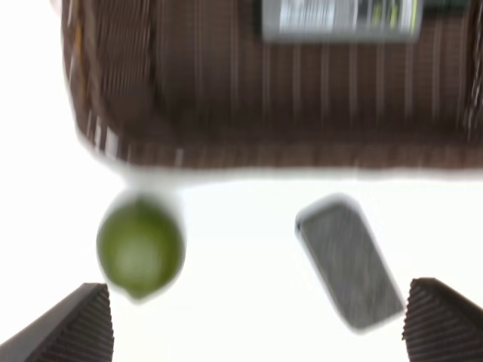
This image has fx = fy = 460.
Operator: From the camera's view, which side of the gripper, left or right, is the same side the lime is on?
Robot: Left
Operator: With pixel x increasing to the right, is the image centre's x minus the lime's x-coordinate negative or positive?
Robot: Positive
